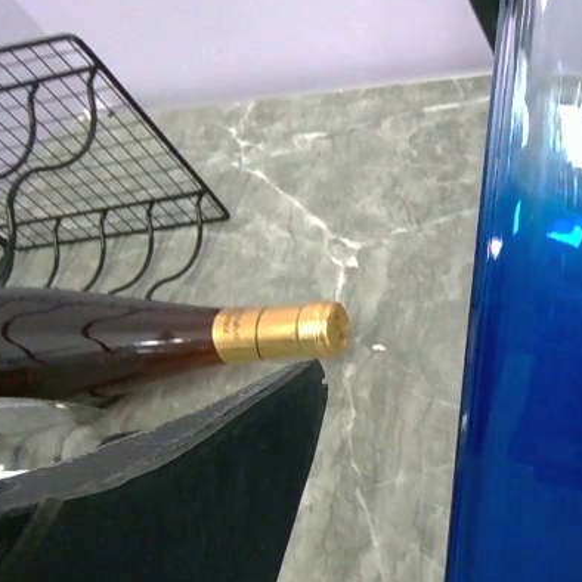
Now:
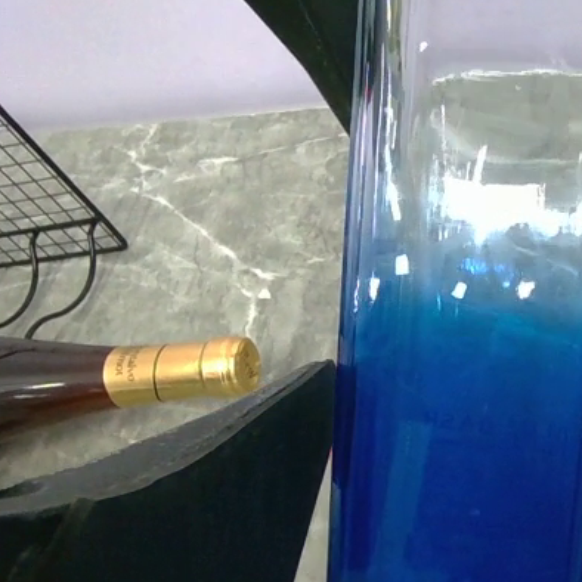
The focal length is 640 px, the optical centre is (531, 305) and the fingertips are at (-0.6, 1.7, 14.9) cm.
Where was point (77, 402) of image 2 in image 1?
[188, 358]
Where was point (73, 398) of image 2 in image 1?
[185, 354]
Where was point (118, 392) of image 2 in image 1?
[225, 349]
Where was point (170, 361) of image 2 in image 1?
[270, 322]
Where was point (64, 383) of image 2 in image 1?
[178, 340]
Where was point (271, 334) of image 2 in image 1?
[358, 300]
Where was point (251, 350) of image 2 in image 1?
[342, 314]
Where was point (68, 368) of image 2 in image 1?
[181, 327]
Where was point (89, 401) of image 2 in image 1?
[198, 357]
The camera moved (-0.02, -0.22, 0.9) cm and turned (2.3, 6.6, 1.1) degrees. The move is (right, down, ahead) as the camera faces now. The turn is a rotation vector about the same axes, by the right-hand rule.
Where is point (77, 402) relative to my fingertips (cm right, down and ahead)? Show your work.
Match in image 1: (188, 358)
Lens distortion: too large to triangulate
Estimated depth ~ 29.7 cm
Right of the camera ~ -21.4 cm
Down from the camera ~ 4.6 cm
Offset = (right, down, depth) - fingertips = (-21.4, 4.6, 29.7) - (-0.6, 1.7, 14.9) = (-20.8, 2.9, 14.8) cm
Between the fingers? no
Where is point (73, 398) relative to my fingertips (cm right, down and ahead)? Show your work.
Match in image 1: (185, 354)
Lens distortion: too large to triangulate
Estimated depth ~ 29.6 cm
Right of the camera ~ -21.5 cm
Down from the camera ~ 4.3 cm
Offset = (right, down, depth) - fingertips = (-21.5, 4.3, 29.6) - (-0.6, 1.7, 14.9) = (-20.9, 2.6, 14.7) cm
Between the fingers? no
